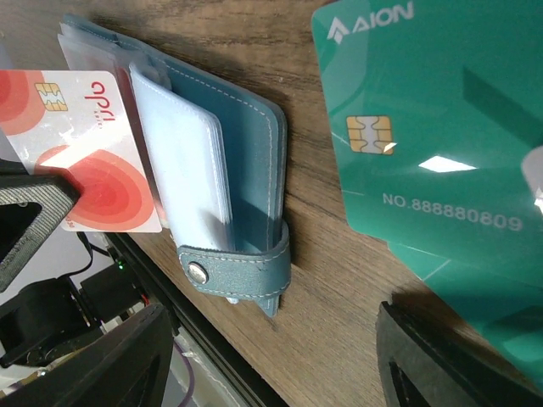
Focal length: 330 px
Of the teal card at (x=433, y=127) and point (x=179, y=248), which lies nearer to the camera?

teal card at (x=433, y=127)

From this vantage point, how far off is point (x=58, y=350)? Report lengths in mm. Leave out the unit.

366

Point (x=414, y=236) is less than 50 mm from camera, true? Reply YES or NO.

NO

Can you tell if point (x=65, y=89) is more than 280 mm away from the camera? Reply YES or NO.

NO

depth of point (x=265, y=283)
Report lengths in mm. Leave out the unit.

107

